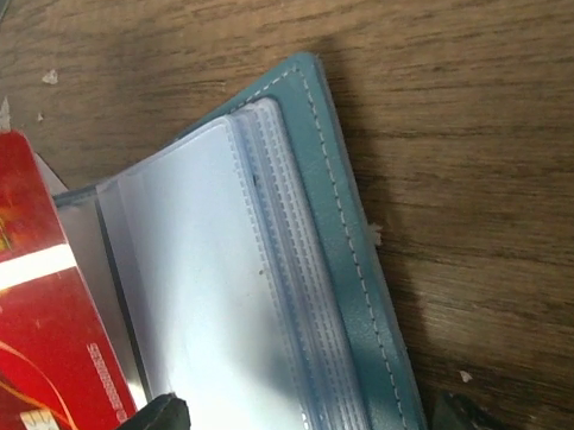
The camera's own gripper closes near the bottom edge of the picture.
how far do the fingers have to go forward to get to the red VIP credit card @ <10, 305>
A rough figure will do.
Along the tool axis, the red VIP credit card @ <10, 305> sits beyond the tool tip by 2 cm.

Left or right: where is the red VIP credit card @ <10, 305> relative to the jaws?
From the hand's current position, the red VIP credit card @ <10, 305> is to the left.

